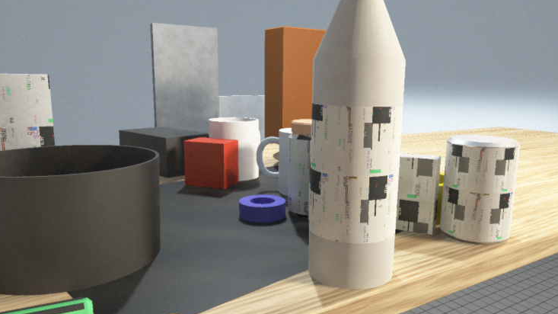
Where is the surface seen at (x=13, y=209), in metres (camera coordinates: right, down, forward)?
(-0.199, 0.040, 0.340)

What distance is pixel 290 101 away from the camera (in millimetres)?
1800

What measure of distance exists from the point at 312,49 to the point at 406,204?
1406 mm

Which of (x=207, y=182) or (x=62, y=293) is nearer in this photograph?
(x=62, y=293)

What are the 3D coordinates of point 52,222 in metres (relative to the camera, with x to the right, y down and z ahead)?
(-0.173, 0.050, 0.347)

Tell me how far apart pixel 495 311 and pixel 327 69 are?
1.961m

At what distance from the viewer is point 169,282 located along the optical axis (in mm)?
376

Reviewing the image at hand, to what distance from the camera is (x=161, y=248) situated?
0.451m

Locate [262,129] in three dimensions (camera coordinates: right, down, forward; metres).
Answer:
(-0.093, -0.156, 2.498)

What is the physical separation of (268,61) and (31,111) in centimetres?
140.8

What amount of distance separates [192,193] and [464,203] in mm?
386

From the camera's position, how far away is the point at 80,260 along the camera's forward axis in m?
0.360

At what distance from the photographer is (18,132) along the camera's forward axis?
0.504 m

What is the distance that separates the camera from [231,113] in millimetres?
2343

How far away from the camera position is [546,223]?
1.757 feet

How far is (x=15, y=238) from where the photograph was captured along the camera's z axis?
34.5cm

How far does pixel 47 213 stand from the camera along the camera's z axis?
13.56 inches

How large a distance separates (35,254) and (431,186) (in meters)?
0.384

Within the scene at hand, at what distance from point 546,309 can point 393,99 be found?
2057 mm
